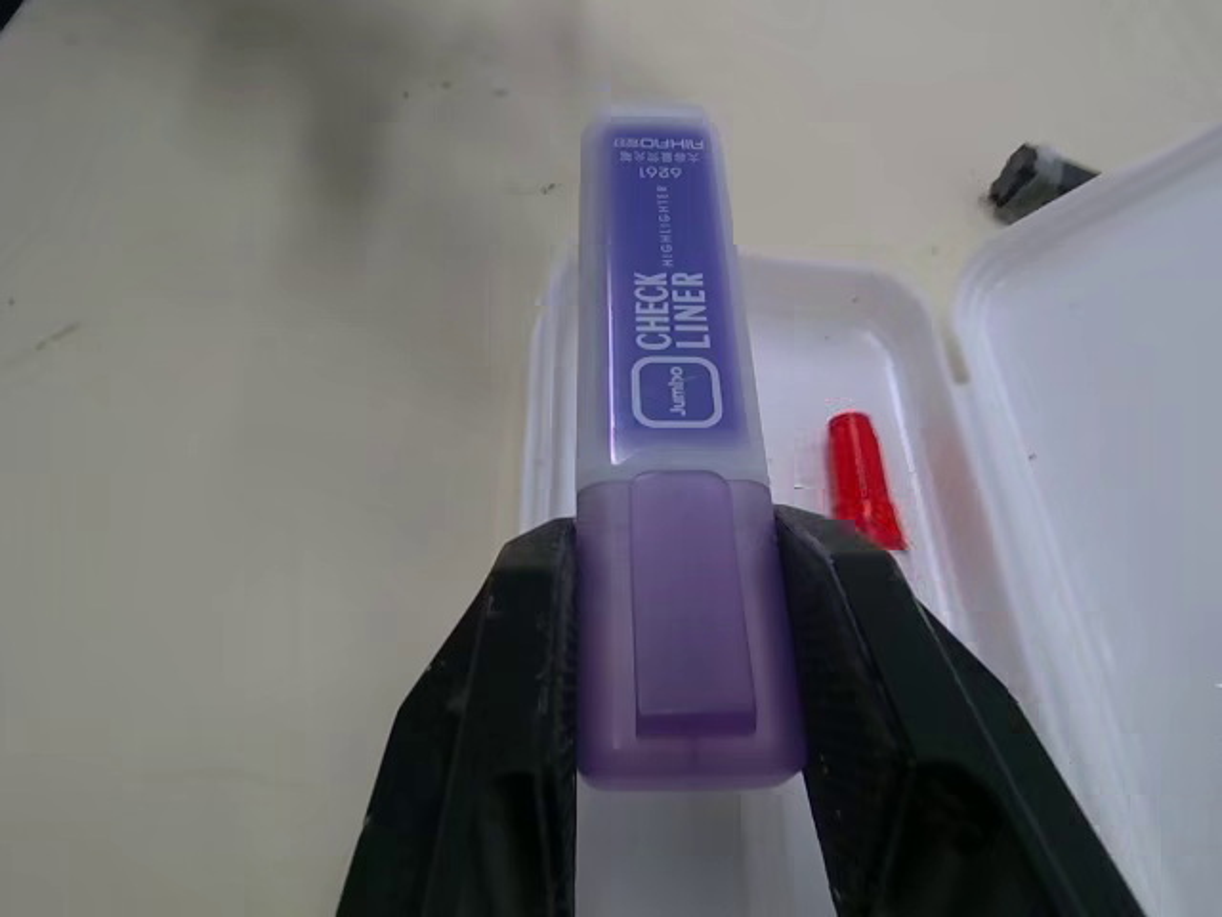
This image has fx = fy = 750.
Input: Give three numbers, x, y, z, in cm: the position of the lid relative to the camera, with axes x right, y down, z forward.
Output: [9.8, -3.0, 14.9]
